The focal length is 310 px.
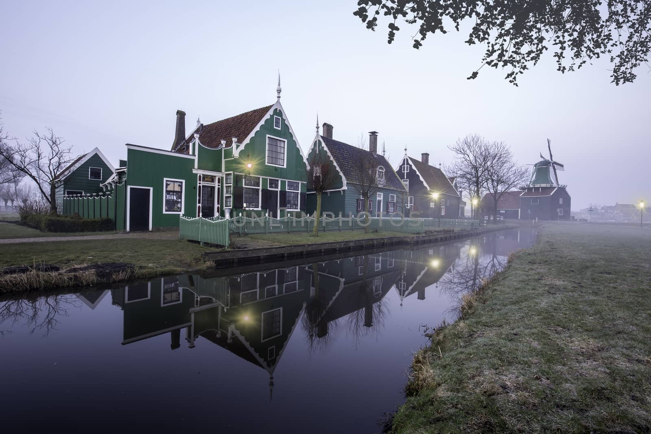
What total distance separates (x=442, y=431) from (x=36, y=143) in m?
35.7

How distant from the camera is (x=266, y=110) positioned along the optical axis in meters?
20.7

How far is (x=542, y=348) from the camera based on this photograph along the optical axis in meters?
4.29

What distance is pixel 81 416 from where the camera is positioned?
3344 mm

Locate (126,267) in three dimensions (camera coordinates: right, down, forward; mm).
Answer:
(-5969, 1500, 9273)

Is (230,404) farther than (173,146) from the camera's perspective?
No

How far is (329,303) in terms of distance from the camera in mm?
7785

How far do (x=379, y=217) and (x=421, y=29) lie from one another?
23343 millimetres

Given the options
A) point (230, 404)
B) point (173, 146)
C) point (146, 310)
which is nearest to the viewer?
point (230, 404)

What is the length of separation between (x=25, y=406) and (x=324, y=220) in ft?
58.8

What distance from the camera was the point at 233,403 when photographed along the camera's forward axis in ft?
12.1

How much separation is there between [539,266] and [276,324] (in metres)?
9.63

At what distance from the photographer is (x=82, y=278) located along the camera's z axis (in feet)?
27.5

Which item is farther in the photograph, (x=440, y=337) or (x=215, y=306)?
(x=215, y=306)

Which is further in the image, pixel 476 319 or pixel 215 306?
pixel 215 306

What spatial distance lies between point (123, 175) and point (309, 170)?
1199 cm

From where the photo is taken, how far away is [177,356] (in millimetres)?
4824

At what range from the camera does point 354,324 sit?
257 inches

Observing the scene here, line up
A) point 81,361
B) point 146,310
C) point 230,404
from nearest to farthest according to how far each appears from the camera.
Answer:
point 230,404 → point 81,361 → point 146,310

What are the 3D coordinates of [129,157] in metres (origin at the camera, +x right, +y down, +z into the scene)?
(-10.13, -3.09, 15.97)

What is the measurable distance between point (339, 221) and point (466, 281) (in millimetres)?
12180

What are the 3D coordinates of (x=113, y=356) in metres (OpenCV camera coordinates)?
(-3.29, 2.16, 4.80)

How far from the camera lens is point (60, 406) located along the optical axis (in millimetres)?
3500
